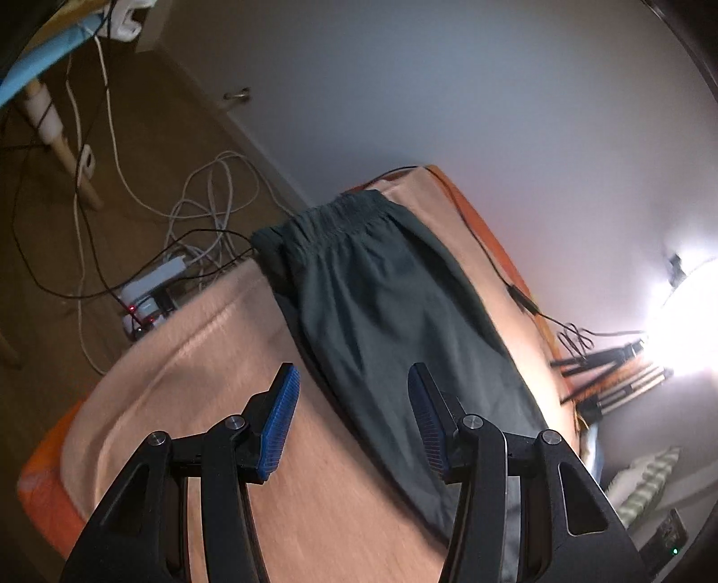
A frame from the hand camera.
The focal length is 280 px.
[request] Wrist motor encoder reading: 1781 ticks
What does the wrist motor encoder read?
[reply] 1781 ticks
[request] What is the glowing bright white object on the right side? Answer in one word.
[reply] Lamp
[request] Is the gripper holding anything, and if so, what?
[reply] No, it is empty
[request] Report the depth value at the beige blanket near (201, 358). Tell me briefly.
[reply] Maybe 110 mm.
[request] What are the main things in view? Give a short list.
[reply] Dark pants, beige blanket, cables, bright lamp, gripper
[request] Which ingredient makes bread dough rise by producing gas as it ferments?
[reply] Yeast
[request] Relative to the camera, is the spot at pixel (472, 176) nearer than the power strip near (152, 278)?
[reply] No
